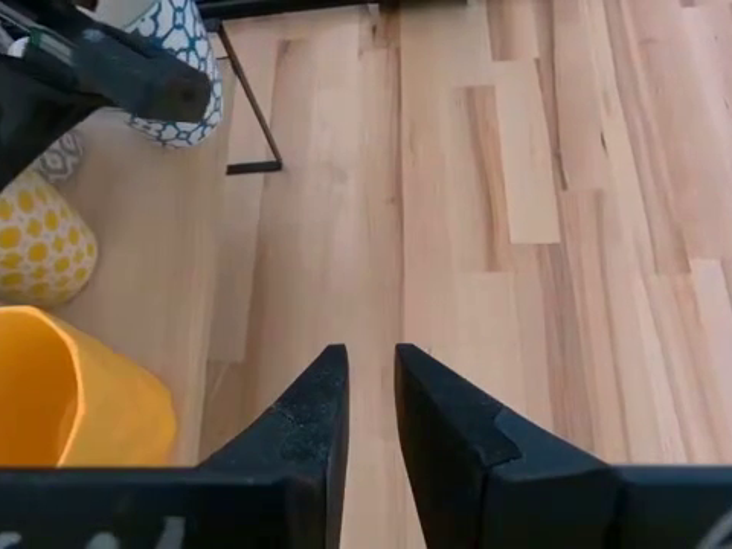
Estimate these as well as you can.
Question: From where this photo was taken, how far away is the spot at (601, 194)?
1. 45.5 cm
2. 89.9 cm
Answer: 1. 45.5 cm

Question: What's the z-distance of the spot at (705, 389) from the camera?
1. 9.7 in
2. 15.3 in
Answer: 2. 15.3 in

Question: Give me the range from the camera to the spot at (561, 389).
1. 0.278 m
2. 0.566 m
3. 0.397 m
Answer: 3. 0.397 m

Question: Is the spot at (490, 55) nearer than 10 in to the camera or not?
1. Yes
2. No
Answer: 2. No

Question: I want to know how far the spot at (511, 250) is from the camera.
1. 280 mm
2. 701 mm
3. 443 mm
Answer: 3. 443 mm

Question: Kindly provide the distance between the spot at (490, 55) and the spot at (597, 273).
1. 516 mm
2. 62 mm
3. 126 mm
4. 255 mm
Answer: 4. 255 mm

